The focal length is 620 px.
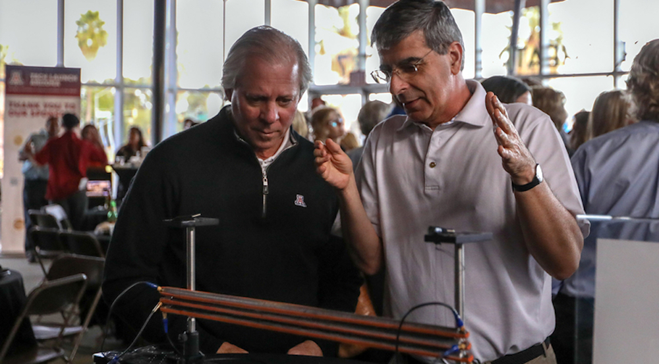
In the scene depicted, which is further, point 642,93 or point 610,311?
point 642,93

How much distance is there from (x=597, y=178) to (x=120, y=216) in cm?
149

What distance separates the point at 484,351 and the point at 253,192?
0.68 m

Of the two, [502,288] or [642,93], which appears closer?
[502,288]

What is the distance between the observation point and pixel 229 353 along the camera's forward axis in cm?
133

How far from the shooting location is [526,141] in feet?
4.47

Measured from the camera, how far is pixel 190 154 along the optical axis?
158 cm

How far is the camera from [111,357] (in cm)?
121

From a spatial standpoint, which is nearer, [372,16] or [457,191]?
[457,191]

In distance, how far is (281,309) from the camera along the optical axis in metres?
1.01

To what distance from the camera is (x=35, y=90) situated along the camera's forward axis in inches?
310

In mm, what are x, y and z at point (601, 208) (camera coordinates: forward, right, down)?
(1920, 850, 84)

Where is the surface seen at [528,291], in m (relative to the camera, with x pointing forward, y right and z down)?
(1.40, 0.45, 0.25)

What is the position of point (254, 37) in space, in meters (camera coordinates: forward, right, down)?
(1.54, -0.19, -0.36)

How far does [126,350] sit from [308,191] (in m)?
0.63

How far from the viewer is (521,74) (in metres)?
8.96

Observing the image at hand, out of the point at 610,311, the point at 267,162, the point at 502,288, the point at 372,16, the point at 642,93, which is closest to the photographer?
the point at 610,311

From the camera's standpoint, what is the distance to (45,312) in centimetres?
305

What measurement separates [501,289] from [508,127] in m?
0.41

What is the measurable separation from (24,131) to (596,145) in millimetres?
7794

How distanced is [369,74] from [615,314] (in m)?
0.89

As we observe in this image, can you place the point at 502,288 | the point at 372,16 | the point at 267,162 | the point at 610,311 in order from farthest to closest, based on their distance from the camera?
the point at 372,16 > the point at 267,162 > the point at 502,288 > the point at 610,311

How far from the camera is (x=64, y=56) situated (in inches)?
391
